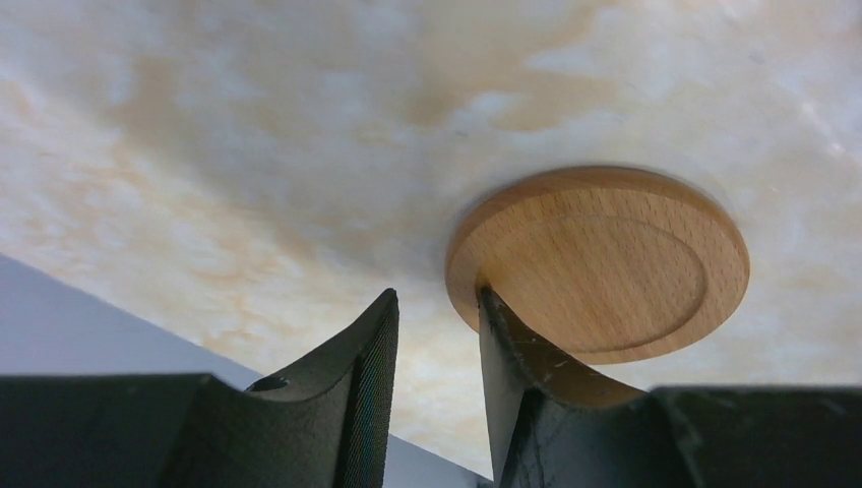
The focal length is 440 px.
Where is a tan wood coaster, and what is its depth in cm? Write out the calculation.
Location: (606, 249)
Edge pixels: (446, 265), (748, 265)
Size in pixels = 748 - 446 = 302 px
Real size ~ 8.5 cm
Depth = focal length * real size / size in pixels = 440 * 8.5 / 302 = 12.4 cm
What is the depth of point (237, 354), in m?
0.226
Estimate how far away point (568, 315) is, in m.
0.146
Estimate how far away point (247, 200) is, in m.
0.142
